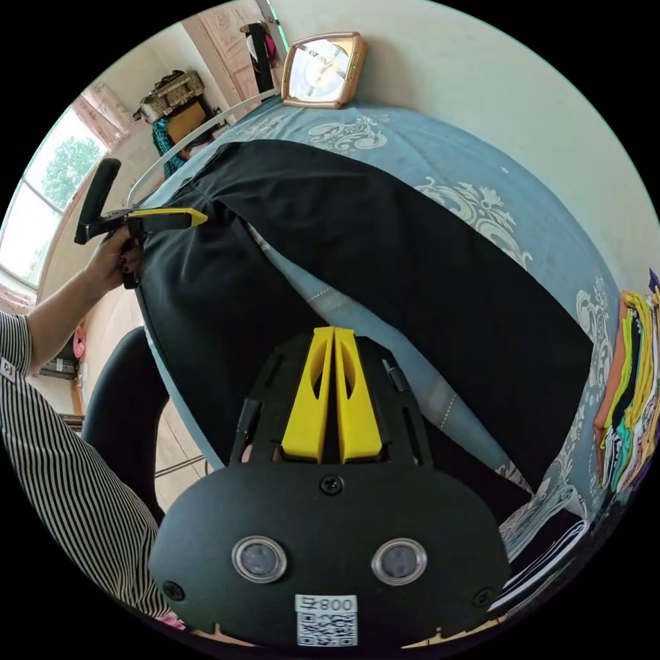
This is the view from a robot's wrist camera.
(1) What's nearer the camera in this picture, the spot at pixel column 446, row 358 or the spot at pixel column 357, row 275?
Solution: spot at pixel column 446, row 358
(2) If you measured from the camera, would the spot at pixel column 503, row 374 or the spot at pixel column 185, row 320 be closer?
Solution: spot at pixel column 503, row 374
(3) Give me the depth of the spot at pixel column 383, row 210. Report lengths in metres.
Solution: 0.295
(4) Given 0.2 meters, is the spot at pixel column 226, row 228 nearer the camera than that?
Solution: No.
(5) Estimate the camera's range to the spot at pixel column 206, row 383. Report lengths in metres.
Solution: 0.261
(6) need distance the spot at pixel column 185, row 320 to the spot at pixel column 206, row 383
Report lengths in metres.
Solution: 0.128
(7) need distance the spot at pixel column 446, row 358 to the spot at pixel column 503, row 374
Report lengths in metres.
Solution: 0.102
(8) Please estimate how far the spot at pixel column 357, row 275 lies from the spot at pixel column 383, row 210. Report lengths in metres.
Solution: 0.141
